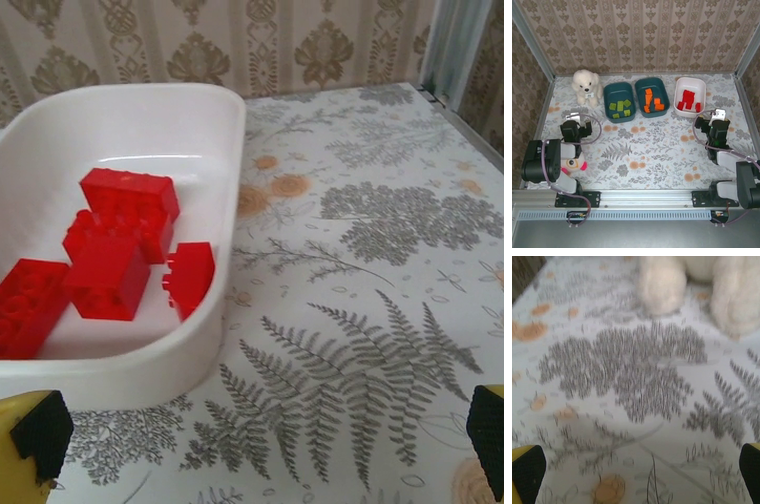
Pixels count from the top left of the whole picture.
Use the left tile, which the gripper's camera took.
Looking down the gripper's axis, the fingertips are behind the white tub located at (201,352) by 3.3 inches.
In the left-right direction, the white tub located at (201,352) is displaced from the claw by 1.2 inches to the left.
